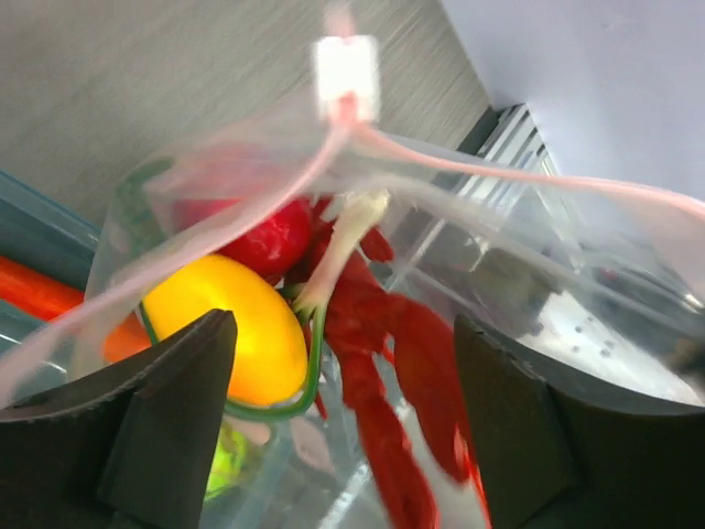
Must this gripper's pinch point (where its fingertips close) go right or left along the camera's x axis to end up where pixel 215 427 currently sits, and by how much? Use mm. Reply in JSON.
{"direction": "left", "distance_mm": 37}

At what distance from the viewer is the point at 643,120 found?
52.6 centimetres

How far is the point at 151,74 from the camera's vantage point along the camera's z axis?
1.087ft

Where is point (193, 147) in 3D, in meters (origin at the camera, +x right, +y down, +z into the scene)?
(-0.130, -0.097, 0.350)

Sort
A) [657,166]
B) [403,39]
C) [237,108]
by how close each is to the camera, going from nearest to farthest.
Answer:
1. [237,108]
2. [403,39]
3. [657,166]

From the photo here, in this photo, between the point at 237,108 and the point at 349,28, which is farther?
the point at 349,28

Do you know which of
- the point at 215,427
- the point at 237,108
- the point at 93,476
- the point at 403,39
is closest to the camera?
the point at 93,476

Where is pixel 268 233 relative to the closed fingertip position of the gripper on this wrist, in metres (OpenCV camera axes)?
(-0.040, -0.035, 0.070)

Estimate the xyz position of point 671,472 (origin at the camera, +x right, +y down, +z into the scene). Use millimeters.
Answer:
(40, 26, 54)

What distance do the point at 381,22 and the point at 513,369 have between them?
45.7 cm

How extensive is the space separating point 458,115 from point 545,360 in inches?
19.36

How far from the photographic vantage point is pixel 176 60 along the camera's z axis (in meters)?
0.34

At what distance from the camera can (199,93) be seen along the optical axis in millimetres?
353

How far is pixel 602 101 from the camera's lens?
1.771ft

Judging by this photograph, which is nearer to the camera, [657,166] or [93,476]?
[93,476]

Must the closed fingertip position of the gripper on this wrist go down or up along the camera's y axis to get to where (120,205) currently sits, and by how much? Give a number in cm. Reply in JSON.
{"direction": "up", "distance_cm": 6.4}

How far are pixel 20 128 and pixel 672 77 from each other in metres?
0.62

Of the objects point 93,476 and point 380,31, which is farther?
point 380,31

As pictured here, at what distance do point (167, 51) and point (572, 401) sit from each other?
0.38 metres

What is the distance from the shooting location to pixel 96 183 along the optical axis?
31.5cm

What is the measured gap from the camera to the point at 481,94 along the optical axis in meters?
0.56

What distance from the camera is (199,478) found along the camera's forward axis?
0.370 ft

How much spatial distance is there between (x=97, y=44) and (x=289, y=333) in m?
0.27

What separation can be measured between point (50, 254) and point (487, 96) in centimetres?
51.6

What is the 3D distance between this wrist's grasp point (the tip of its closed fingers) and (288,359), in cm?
5.8

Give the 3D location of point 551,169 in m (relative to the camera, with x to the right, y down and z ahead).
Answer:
(0.300, -0.148, 0.651)

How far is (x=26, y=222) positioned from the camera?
291 millimetres
